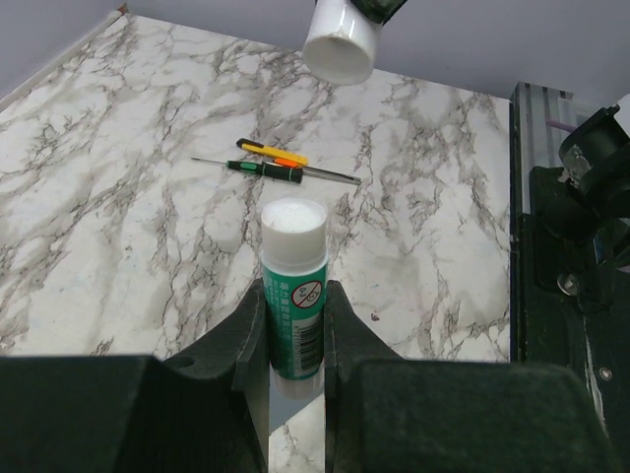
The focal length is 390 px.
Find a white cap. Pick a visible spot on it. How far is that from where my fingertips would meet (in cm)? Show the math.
Where the fingertips would meet: at (300, 290), depth ≈ 14.9 cm
White cap: at (342, 41), depth ≈ 9.9 cm
Forward = object depth − fingertip depth = 9.9 − 14.9 = -5.0 cm
Right of the fingertips ≈ 1.3 cm
Down from the fingertips ≈ -7.0 cm
Straight-line distance = √(forward² + right² + down²) = √((-5.0)² + 1.3² + (-7.0)²) = 8.7 cm
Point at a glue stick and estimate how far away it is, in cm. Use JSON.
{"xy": [293, 222], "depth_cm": 9.9}
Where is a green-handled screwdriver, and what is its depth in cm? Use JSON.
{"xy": [291, 174], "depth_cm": 48.6}
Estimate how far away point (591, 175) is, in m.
0.376
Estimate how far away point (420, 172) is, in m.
0.524
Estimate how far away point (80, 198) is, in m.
0.458
